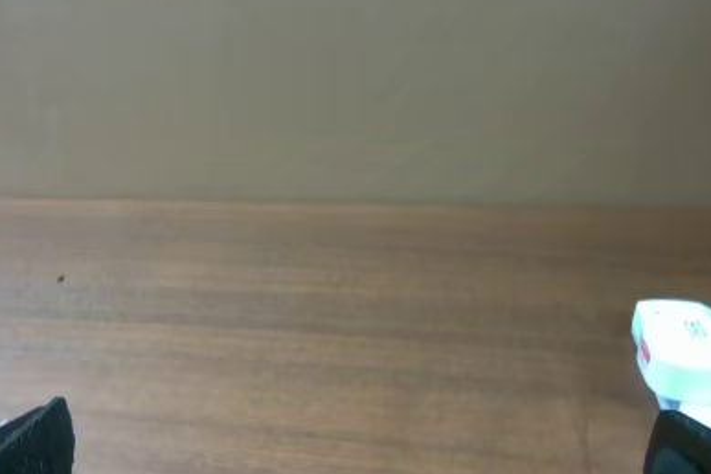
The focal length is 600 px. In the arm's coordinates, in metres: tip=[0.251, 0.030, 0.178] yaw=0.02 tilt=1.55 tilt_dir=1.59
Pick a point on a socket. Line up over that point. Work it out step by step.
Socket: pixel (706, 348)
Where the gripper would land: below the image
Offset right in the image: about 0.180 m
Offset up in the image: about 0.188 m
Image right, in the arm's axes = (cos(yaw), sin(yaw)) = (cos(0.02), sin(0.02)) = (1.000, 0.020)
Image up, in the arm's axes = (-sin(yaw), cos(yaw)) = (-0.020, 1.000)
Move = offset right * image right + offset up * image up = 0.180 * (1.000, 0.020) + 0.188 * (-0.020, 1.000) = (0.176, 0.192) m
New position = tip + move = (0.251, 0.030) + (0.176, 0.192) = (0.427, 0.222) m
Length of the move = sqrt(0.176^2 + 0.192^2) = 0.260 m
Already lined up (within 0.02 m)? 0.260 >= 0.02, so no
